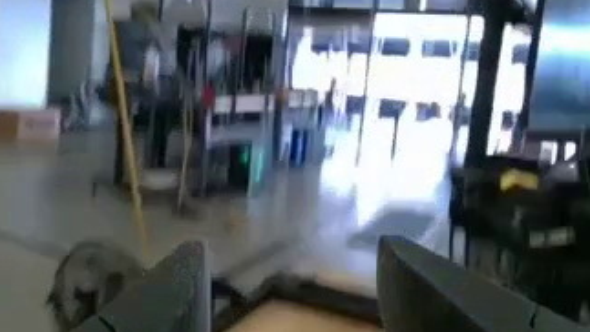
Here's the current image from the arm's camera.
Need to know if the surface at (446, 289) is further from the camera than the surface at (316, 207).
no
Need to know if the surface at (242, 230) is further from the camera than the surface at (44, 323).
yes
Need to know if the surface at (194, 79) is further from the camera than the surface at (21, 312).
yes
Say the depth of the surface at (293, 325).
about 0.80 m
